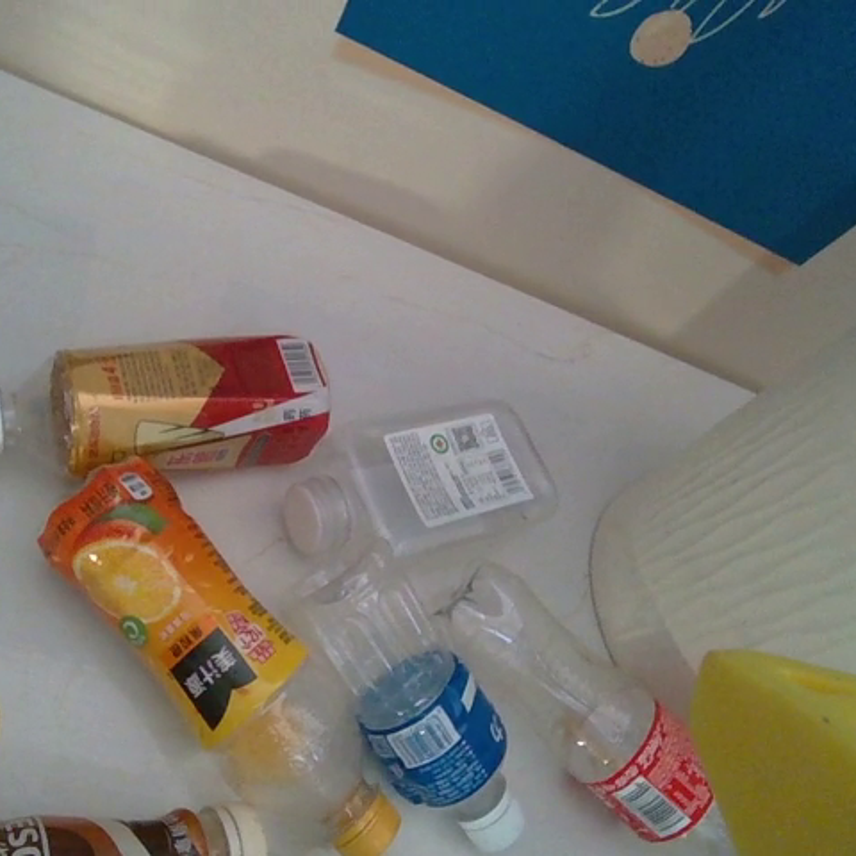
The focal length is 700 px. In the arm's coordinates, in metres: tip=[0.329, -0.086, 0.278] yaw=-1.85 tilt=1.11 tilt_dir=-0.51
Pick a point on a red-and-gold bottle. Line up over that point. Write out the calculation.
Red-and-gold bottle: at (179, 407)
Spot straight below the gripper: (96, 830)
Offset right in the picture ≈ 0.004 m
Offset up in the picture ≈ 0.179 m
Picture right, in the arm's axes = (cos(yaw), sin(yaw)) = (cos(-1.85), sin(-1.85)) = (-0.276, -0.961)
Picture up, in the arm's axes = (-sin(yaw), cos(yaw)) = (0.961, -0.276)
Move = offset right × picture right + offset up × picture up = 0.004 × (-0.276, -0.961) + 0.179 × (0.961, -0.276) = (0.171, -0.053) m
New position = tip + move = (0.329, -0.086) + (0.171, -0.053) = (0.500, -0.139) m
Length of the move = √(0.171² + (-0.053)²) = 0.179 m
Lined up before moving (within 0.02 m)? 0.179 ≥ 0.02, so no
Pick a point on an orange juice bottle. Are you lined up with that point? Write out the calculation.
Orange juice bottle: at (179, 616)
Spot straight below the gripper: (96, 830)
Offset right in the picture ≈ 0.018 m
Offset up in the picture ≈ 0.079 m
Picture right, in the arm's axes = (cos(yaw), sin(yaw)) = (cos(-1.85), sin(-1.85)) = (-0.276, -0.961)
Picture up, in the arm's axes = (-sin(yaw), cos(yaw)) = (0.961, -0.276)
Move = offset right × picture right + offset up × picture up = 0.018 × (-0.276, -0.961) + 0.079 × (0.961, -0.276) = (0.071, -0.039) m
New position = tip + move = (0.329, -0.086) + (0.071, -0.039) = (0.400, -0.125) m
Length of the move = √(0.071² + (-0.039)²) = 0.081 m
Lined up (within 0.02 m)? 0.081 ≥ 0.02, so no
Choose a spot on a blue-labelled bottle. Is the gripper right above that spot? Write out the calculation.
Blue-labelled bottle: at (421, 703)
Spot straight below the gripper: (96, 830)
Offset right in the picture ≈ 0.131 m
Offset up in the picture ≈ 0.053 m
Picture right, in the arm's axes = (cos(yaw), sin(yaw)) = (cos(-1.85), sin(-1.85)) = (-0.276, -0.961)
Picture up, in the arm's axes = (-sin(yaw), cos(yaw)) = (0.961, -0.276)
Move = offset right × picture right + offset up × picture up = 0.131 × (-0.276, -0.961) + 0.053 × (0.961, -0.276) = (0.015, -0.141) m
New position = tip + move = (0.329, -0.086) + (0.015, -0.141) = (0.344, -0.227) m
Length of the move = √(0.015² + (-0.141)²) = 0.142 m
Lined up (within 0.02 m)? 0.142 ≥ 0.02, so no
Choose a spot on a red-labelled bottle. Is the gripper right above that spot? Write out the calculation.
Red-labelled bottle: at (598, 703)
Spot straight below the gripper: (96, 830)
Offset right in the picture ≈ 0.245 m
Offset up in the picture ≈ 0.065 m
Picture right, in the arm's axes = (cos(yaw), sin(yaw)) = (cos(-1.85), sin(-1.85)) = (-0.276, -0.961)
Picture up, in the arm's axes = (-sin(yaw), cos(yaw)) = (0.961, -0.276)
Move = offset right × picture right + offset up × picture up = 0.245 × (-0.276, -0.961) + 0.065 × (0.961, -0.276) = (-0.005, -0.253) m
New position = tip + move = (0.329, -0.086) + (-0.005, -0.253) = (0.324, -0.339) m
Length of the move = √((-0.005)² + (-0.253)²) = 0.253 m
Lined up (within 0.02 m)? 0.253 ≥ 0.02, so no
